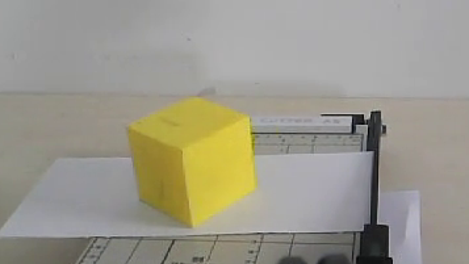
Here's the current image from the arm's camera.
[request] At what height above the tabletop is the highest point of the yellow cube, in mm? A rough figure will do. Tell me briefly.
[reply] Its top is 97 mm up.
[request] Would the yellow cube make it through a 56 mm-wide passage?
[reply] No.
